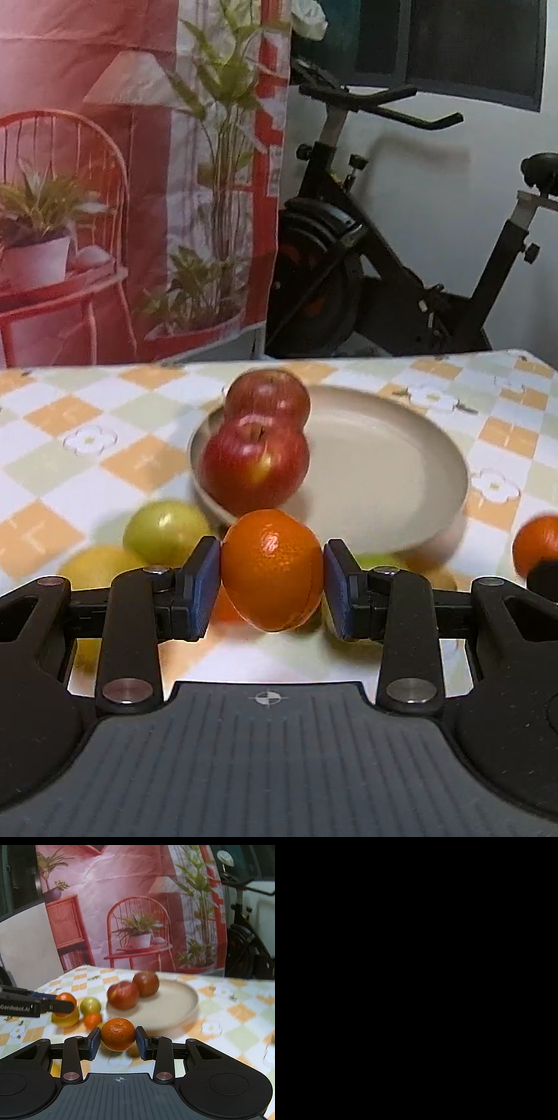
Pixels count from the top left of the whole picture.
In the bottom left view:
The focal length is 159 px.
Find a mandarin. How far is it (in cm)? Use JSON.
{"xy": [117, 1033], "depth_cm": 12.9}
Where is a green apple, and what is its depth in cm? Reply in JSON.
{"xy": [90, 1005], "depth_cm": 32.3}
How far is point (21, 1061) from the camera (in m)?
0.060
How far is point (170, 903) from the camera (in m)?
0.851
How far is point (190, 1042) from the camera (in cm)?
8.7
